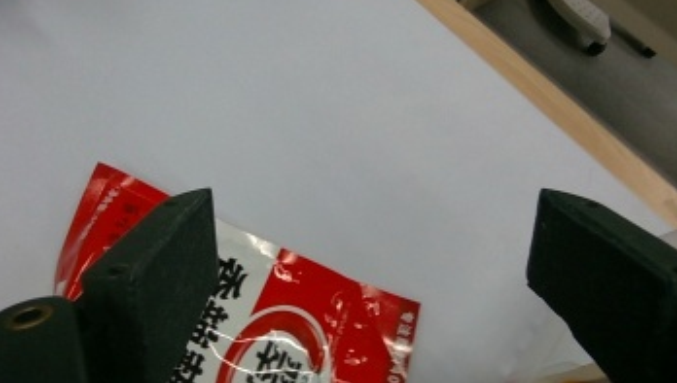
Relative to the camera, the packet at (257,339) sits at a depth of 0.25 meters.
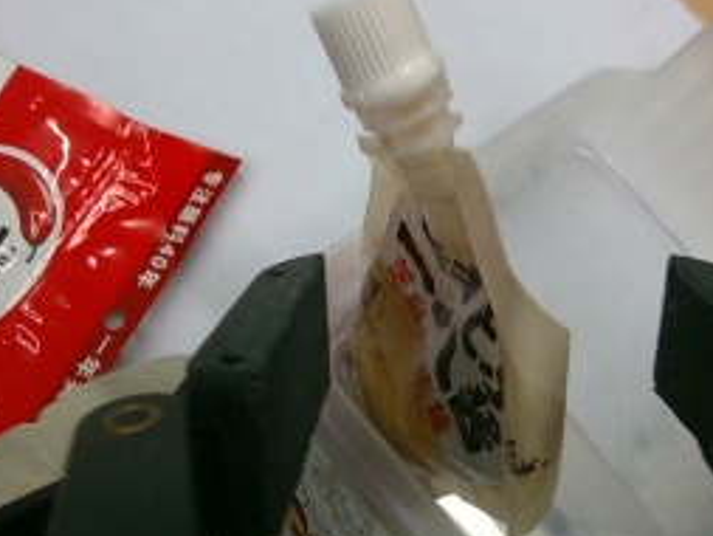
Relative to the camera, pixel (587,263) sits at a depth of 0.27 meters.
